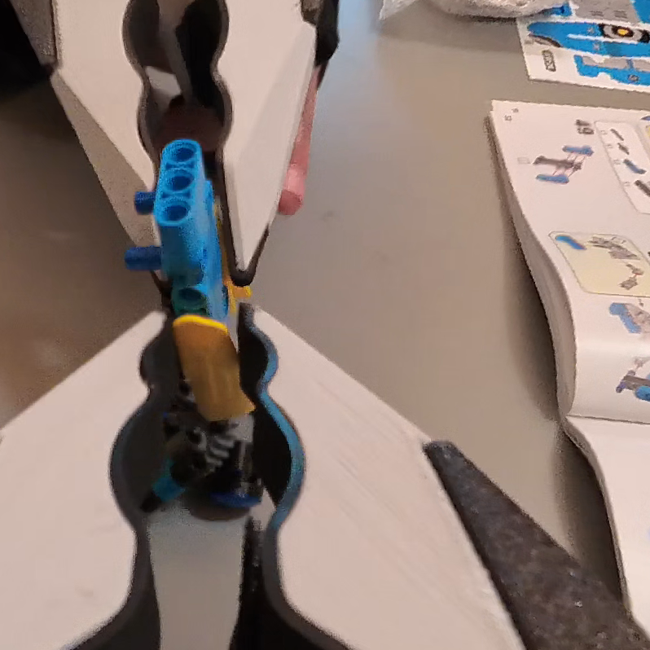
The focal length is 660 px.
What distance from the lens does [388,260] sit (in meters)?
0.274

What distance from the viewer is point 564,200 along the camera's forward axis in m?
0.303

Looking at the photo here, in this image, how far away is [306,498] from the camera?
0.276ft

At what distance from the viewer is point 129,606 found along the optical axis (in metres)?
0.066

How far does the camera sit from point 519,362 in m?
0.249
